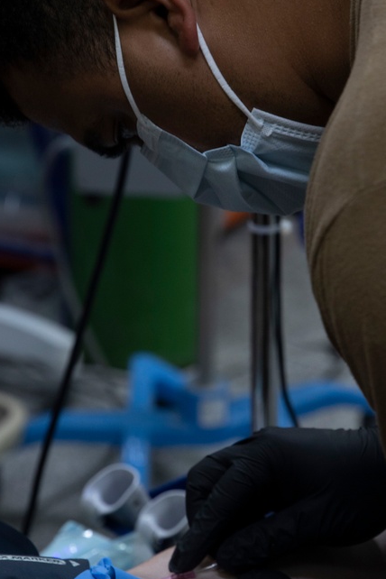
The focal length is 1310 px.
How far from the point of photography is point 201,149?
42.8 inches

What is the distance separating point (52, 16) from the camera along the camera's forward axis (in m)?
1.00

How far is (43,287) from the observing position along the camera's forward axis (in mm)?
3224

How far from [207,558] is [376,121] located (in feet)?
2.01

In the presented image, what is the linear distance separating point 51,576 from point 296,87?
43 cm

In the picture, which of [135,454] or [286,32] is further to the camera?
[135,454]

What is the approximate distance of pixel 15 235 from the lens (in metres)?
3.22

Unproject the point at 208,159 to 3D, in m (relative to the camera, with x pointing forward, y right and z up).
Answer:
(1.09, 0.01, 0.11)

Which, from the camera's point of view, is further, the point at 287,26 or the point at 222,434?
the point at 222,434

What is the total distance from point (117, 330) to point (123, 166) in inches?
43.1

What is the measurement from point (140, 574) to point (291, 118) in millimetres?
471

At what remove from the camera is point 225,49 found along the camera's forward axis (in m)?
1.00

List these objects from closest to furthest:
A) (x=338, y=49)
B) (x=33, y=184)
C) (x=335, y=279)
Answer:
(x=335, y=279) < (x=338, y=49) < (x=33, y=184)

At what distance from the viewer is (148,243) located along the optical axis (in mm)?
2684

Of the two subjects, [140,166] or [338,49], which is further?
[140,166]

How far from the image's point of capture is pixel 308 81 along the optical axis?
997 millimetres

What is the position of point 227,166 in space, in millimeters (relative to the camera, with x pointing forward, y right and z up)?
(1083, 29, 101)

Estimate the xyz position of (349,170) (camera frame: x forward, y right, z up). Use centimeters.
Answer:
(77, 9, 7)

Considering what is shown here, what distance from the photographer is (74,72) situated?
3.41 ft

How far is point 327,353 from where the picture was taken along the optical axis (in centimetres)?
295

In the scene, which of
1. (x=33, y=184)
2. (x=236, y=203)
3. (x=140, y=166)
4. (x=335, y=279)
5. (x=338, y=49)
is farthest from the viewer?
(x=33, y=184)

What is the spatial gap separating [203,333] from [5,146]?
3.53 feet

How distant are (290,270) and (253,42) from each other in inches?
93.3
